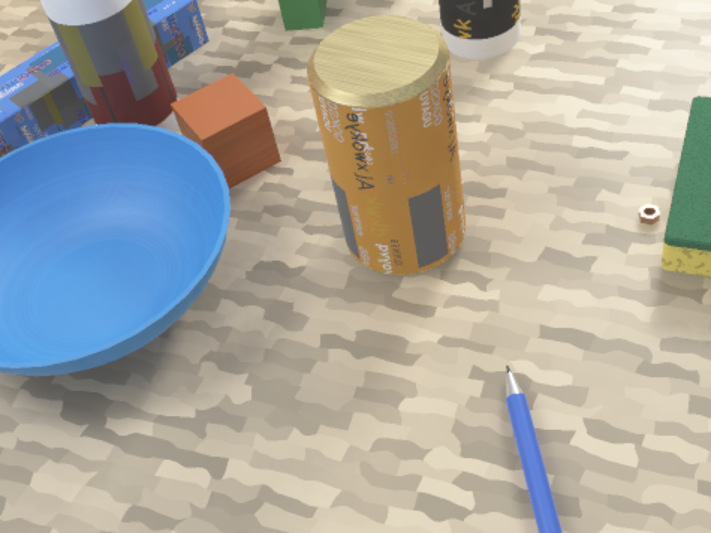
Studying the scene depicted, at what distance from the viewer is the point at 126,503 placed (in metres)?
0.47

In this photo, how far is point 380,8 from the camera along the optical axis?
0.70 m

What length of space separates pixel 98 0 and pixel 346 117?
0.19m

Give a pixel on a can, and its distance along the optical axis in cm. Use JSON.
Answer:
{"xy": [391, 141], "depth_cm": 46.1}

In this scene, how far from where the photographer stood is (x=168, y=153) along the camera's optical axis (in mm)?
574

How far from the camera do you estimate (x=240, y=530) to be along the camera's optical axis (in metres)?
0.45

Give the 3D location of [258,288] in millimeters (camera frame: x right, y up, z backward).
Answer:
(-52, -12, -545)

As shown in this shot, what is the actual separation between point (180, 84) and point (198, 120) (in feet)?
0.35

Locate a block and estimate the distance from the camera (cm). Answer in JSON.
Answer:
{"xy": [229, 128], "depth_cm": 57.4}

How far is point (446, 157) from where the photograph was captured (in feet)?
1.60

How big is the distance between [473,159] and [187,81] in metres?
0.21

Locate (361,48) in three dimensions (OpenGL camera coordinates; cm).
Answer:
(0.3, 10.1, -46.8)

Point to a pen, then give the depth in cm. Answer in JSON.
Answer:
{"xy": [545, 511], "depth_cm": 42.3}

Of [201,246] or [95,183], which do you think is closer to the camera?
[201,246]

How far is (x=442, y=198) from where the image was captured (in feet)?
1.64

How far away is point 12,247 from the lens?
0.58 meters

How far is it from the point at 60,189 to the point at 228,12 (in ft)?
0.68

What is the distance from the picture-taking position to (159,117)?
625 mm
